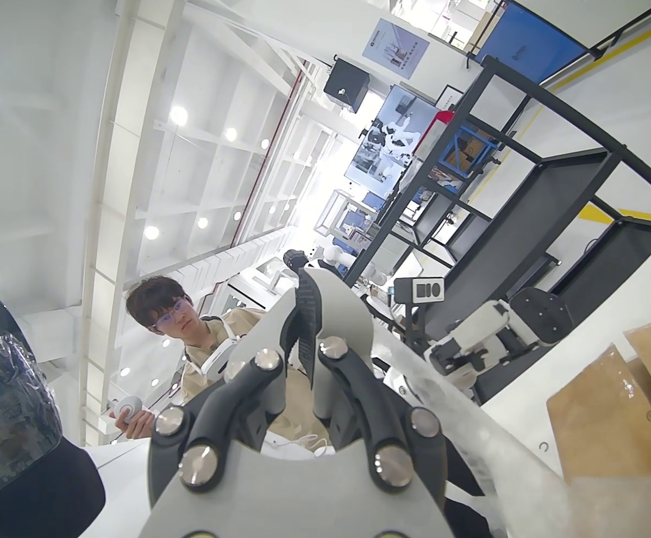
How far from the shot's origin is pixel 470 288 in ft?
2.788

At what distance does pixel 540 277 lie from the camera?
5.447 feet

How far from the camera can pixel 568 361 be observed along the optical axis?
1.747 feet

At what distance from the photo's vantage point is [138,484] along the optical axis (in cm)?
29.5

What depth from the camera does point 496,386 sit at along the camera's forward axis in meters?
0.976

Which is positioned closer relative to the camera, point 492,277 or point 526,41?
point 492,277

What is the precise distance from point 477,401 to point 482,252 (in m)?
0.549

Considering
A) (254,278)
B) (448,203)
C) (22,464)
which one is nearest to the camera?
(22,464)

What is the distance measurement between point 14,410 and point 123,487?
155 mm

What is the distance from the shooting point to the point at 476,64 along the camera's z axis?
3.395 meters

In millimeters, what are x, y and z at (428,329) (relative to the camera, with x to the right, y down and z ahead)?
(357, 236, 962)

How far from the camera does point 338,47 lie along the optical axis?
11.331 ft

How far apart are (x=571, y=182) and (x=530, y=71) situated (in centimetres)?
365.5

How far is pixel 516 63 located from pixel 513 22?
1.538ft

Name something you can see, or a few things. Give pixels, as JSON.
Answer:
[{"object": "clear strip", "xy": [474, 423]}]

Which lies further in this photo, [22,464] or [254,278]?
[254,278]

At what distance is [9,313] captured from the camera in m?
0.279

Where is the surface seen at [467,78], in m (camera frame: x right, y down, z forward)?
(1.808, -2.425, 3.463)
